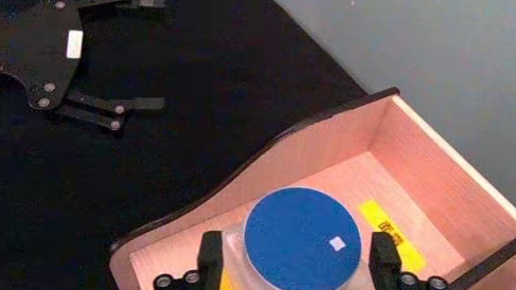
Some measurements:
- How much distance separates the camera from the blue lid? Give it in millimetres. Format: JSON
- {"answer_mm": 181}
- Not the length, the width: how wide is the blue lid? Give it in millimetres. Format: JSON
- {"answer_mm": 51}
